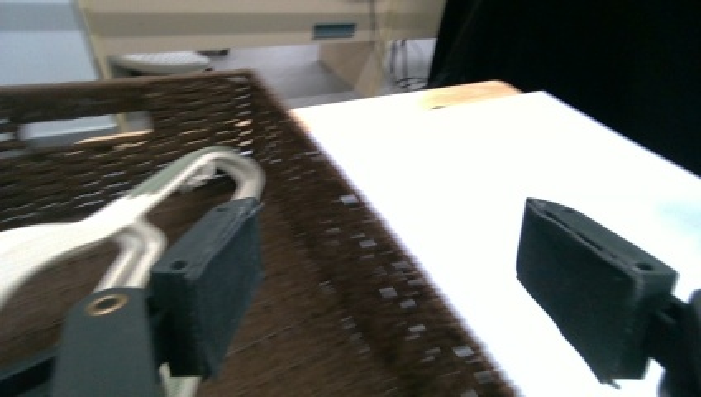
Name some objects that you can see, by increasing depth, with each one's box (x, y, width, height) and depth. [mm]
1. white plastic hanger: [0, 146, 265, 163], 201 mm
2. brown wicker basket: [0, 71, 513, 324], 282 mm
3. beige desk: [78, 0, 367, 96], 1610 mm
4. white stool: [111, 51, 99, 23], 1662 mm

